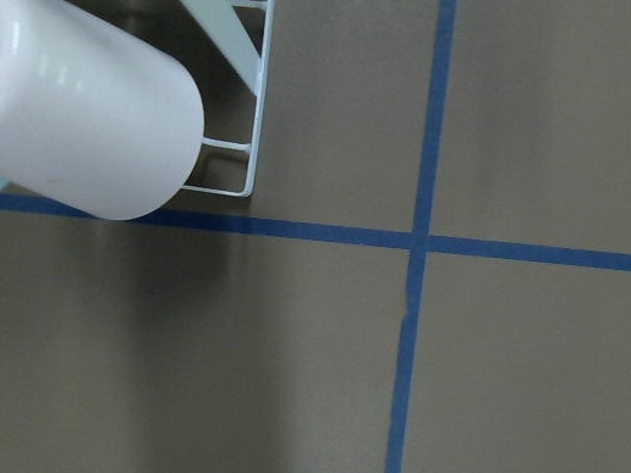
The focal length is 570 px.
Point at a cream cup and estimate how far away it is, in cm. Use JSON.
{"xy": [70, 109], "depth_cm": 18.0}
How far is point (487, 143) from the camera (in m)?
0.33
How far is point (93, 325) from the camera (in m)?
0.33
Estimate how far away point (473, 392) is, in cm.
33.7
